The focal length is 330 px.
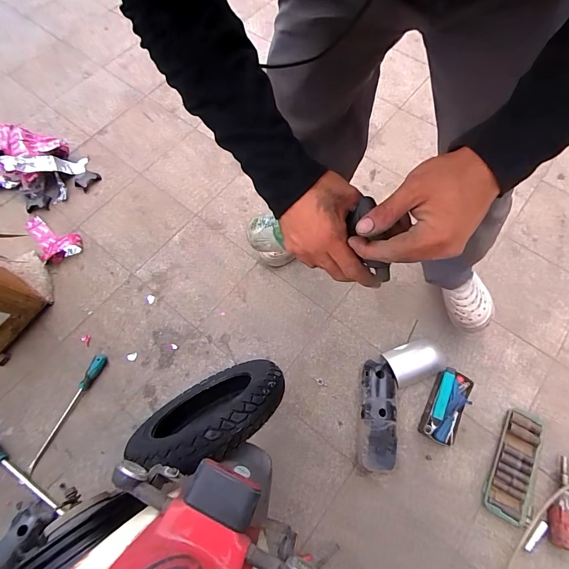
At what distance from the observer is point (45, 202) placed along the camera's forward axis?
1.22m

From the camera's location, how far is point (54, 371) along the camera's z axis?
3.269 feet

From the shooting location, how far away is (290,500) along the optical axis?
857mm

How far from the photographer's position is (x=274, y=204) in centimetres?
38.2

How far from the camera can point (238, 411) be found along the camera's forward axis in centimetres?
63.0

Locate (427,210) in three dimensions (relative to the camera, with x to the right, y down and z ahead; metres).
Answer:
(0.126, -0.066, 0.296)

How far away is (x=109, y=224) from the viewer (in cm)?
118.4

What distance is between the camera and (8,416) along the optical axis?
92.7cm

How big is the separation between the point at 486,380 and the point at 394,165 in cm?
81.4

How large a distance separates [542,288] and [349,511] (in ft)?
2.96

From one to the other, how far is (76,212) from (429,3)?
123.6cm

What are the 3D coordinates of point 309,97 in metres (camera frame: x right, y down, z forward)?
(0.043, -0.320, 0.570)

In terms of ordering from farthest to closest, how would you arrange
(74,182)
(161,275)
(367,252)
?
(74,182)
(161,275)
(367,252)

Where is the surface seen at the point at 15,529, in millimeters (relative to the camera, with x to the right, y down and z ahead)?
(-644, 587, 800)

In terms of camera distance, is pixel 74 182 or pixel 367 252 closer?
pixel 367 252

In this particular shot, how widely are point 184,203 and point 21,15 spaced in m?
1.70

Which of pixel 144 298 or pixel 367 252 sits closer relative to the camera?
pixel 367 252

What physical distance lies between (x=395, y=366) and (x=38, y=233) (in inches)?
49.69

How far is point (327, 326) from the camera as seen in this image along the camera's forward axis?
1.04 meters

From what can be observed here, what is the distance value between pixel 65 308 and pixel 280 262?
697 mm

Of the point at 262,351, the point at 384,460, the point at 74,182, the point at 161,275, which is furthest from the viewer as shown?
the point at 74,182

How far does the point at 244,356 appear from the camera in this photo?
100.2cm

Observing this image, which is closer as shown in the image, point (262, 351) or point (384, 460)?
point (384, 460)
